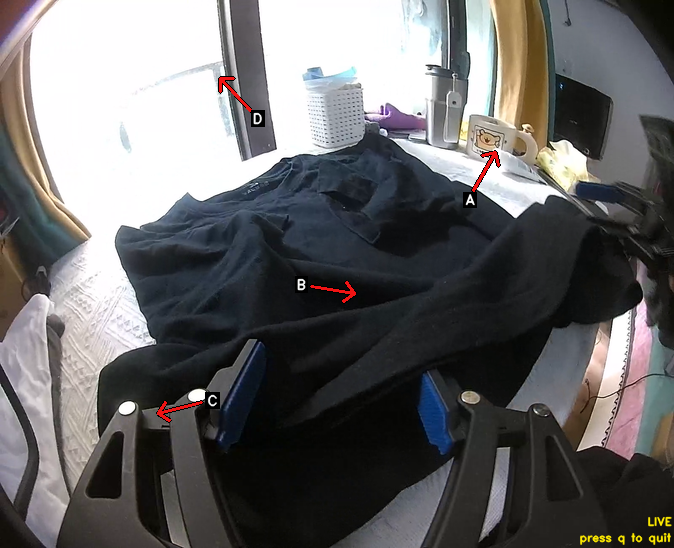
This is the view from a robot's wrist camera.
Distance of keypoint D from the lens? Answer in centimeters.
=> Approximately 38.5 cm
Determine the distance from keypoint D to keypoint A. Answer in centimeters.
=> Approximately 55.6 cm
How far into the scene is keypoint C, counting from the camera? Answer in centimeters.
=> Approximately 6.2 cm
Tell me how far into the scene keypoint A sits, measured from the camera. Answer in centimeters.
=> Approximately 33.7 cm
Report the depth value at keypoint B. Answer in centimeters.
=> Approximately 17.0 cm
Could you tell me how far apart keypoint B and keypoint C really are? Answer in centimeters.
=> Approximately 13.4 cm
